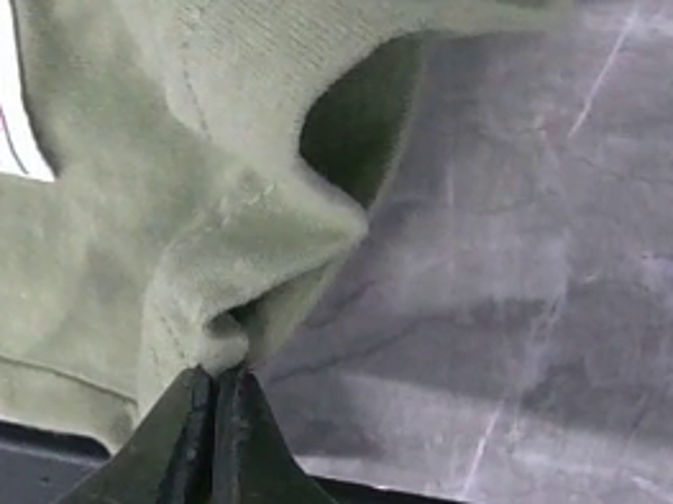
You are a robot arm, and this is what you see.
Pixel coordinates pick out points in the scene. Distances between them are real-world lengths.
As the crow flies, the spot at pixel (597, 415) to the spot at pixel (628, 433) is 0.5 cm.
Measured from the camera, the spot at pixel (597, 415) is 15.0 cm away.
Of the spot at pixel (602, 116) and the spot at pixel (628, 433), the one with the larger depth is the spot at pixel (628, 433).
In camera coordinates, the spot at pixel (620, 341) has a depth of 14.2 cm.
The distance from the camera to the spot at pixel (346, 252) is 13.8 cm.
